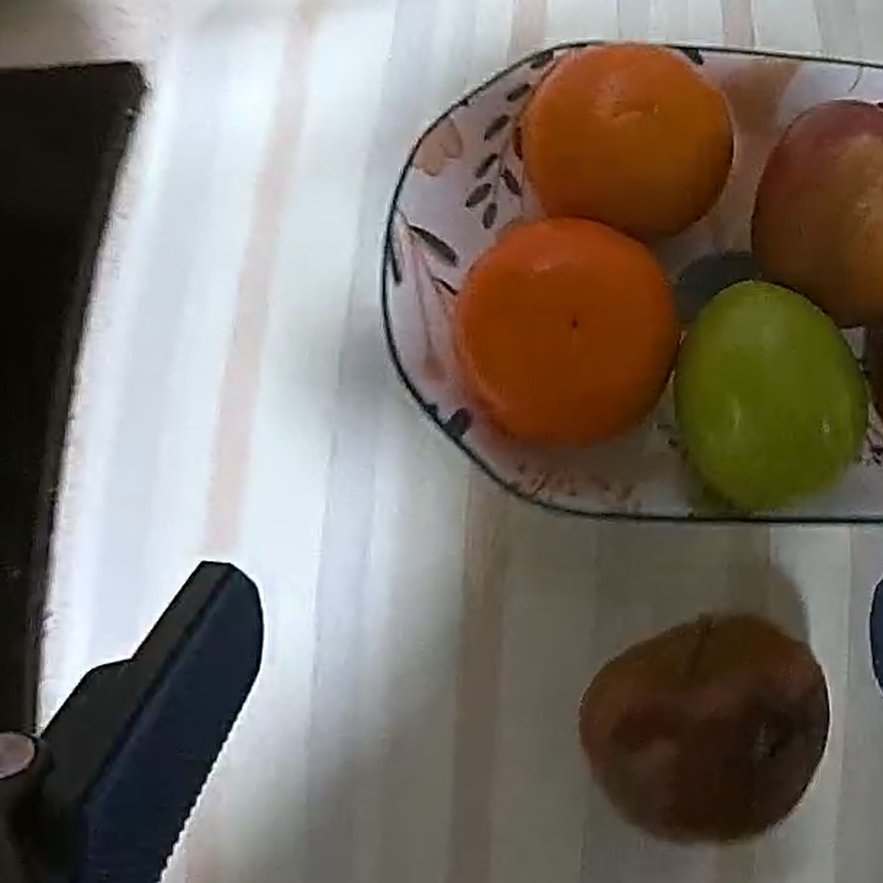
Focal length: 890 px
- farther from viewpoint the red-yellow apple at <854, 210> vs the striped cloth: The striped cloth.
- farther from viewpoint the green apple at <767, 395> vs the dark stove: The dark stove.
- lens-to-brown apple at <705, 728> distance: 0.196 metres.
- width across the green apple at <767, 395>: 0.053 metres.
